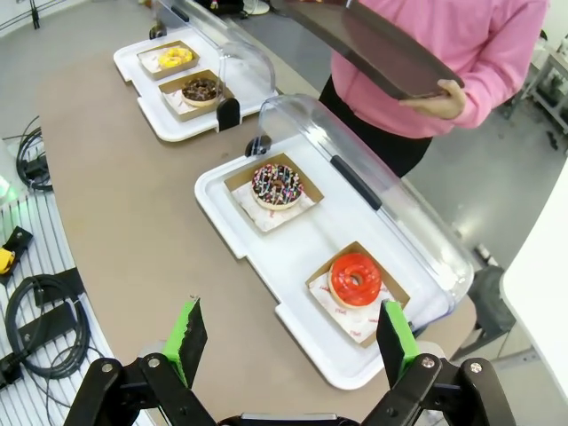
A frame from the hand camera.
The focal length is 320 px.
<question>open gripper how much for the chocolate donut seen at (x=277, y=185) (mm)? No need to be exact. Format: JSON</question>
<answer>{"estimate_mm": 93}</answer>
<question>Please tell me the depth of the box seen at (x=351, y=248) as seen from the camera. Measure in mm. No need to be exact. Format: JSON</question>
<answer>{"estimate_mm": 552}</answer>
